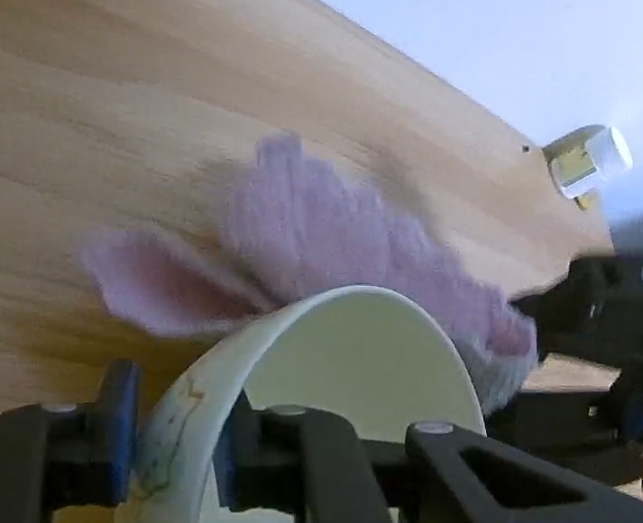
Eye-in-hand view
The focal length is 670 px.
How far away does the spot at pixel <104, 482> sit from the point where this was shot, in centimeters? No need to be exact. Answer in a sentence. The z-distance from the camera to the spot at pixel <104, 482> is 9 cm.
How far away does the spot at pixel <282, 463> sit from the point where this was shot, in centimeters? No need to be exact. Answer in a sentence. The z-distance from the camera to the spot at pixel <282, 463> is 10 cm.
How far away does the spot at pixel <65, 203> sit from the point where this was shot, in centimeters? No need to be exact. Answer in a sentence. The z-distance from the camera to the spot at pixel <65, 203> is 22 cm.
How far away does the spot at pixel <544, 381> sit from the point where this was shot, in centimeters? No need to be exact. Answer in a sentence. The z-distance from the camera to the spot at pixel <544, 381> is 43 cm.
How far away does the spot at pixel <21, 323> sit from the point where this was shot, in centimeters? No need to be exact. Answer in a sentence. The z-distance from the camera to the spot at pixel <21, 323> is 19 cm.
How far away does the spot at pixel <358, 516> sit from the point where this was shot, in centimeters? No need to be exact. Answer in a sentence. The z-distance from the camera to the spot at pixel <358, 516> is 7 cm.
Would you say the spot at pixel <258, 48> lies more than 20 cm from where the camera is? yes
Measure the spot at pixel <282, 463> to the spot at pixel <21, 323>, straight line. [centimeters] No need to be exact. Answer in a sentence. The Euclidean distance from the spot at pixel <282, 463> to the spot at pixel <21, 323> measures 13 cm.
